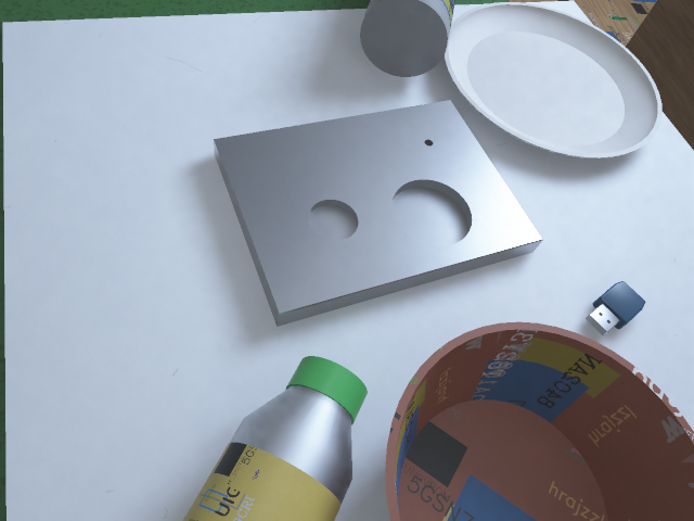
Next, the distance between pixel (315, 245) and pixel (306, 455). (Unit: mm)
About 112mm.
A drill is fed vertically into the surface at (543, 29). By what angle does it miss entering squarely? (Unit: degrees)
About 23 deg.
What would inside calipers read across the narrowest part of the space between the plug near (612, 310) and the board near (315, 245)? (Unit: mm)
About 41mm.
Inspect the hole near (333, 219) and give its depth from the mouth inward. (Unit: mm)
About 4mm.
